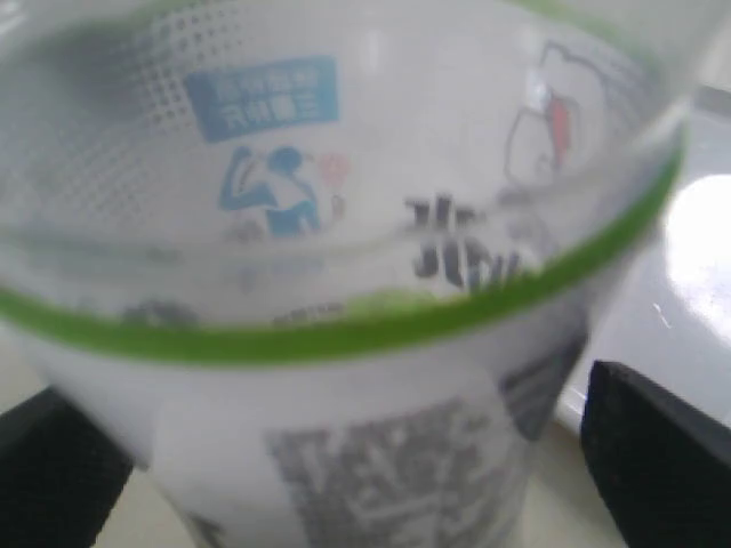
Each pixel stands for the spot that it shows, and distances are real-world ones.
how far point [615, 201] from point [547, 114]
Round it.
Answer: Just about 8 centimeters.
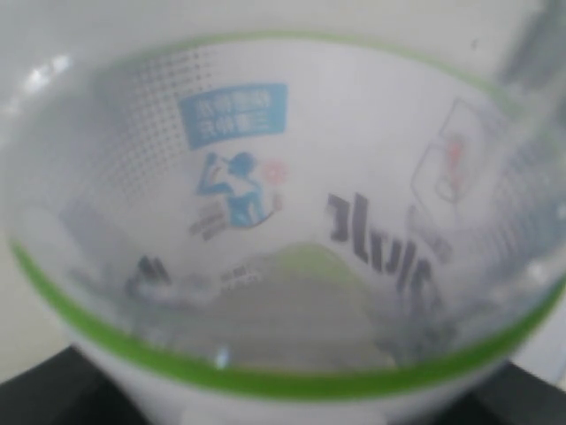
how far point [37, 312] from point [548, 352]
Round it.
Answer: Just about 25 centimeters.
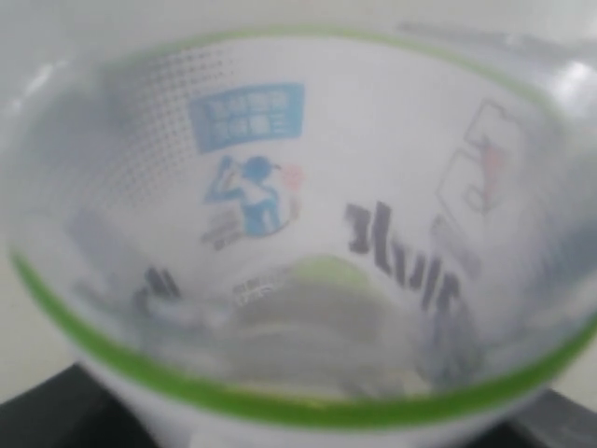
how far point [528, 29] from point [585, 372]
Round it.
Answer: Just about 29 centimeters.
